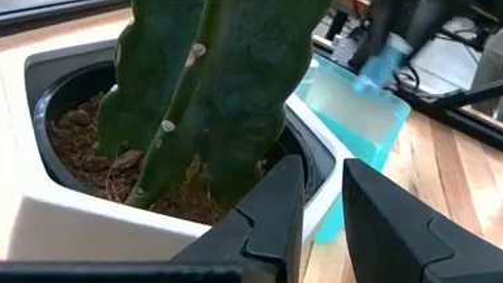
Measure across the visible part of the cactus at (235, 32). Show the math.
Actual size ≈ 6.2 cm
Endpoints: (134, 10), (309, 49)
Apparent size = √((309 - 134)² + (49 - 10)²) = 179 px
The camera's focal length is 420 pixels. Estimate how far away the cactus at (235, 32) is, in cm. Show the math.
Depth = focal length · actual size / apparent size = 420 · 6.2 / 179 = 14.5 cm
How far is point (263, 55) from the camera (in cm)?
14.8
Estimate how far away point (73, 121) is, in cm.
17.4
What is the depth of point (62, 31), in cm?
50.9
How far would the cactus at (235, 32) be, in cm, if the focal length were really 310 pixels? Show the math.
Depth = focal length · actual size / apparent size = 310 · 6.2 / 179 = 10.7 cm
